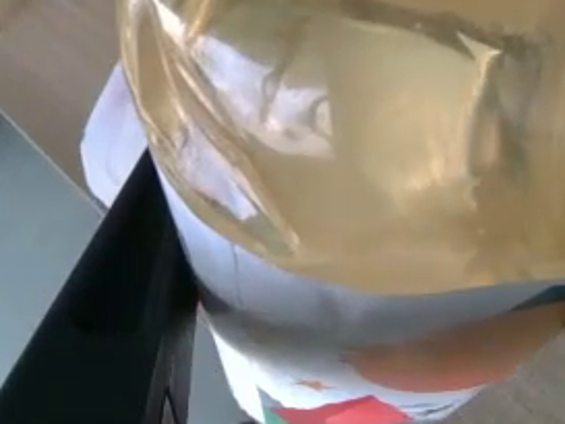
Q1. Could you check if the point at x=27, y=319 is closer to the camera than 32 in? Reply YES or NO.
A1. NO

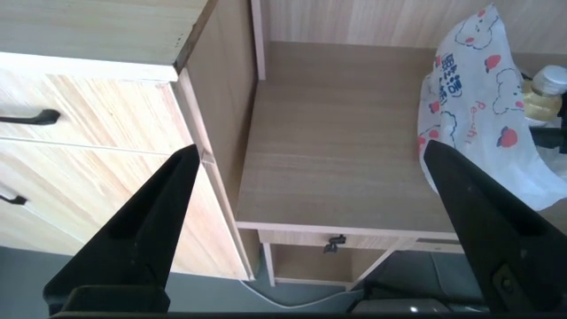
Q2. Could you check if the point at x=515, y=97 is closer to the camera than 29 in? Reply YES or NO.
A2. YES

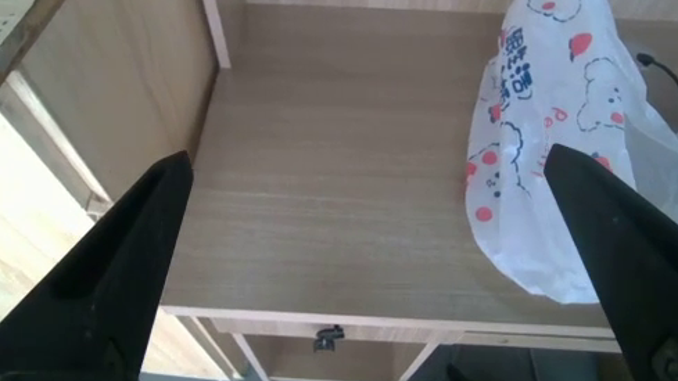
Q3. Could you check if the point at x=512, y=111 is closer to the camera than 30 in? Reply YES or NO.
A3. YES

